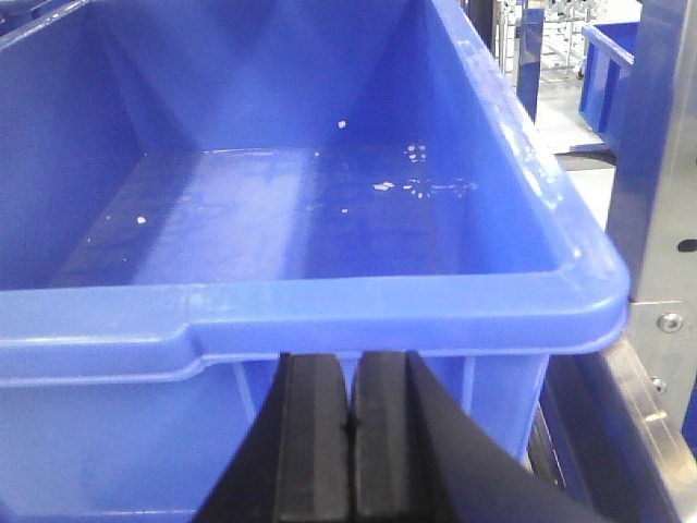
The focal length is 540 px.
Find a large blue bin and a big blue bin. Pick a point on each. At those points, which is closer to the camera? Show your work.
Large blue bin: pixel (611, 40), depth ≈ 90.1 cm
Big blue bin: pixel (243, 180), depth ≈ 54.5 cm
Depths: 54.5 < 90.1
Answer: big blue bin
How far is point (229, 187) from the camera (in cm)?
53.4
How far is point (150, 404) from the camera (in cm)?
16.9
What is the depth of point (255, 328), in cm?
14.2
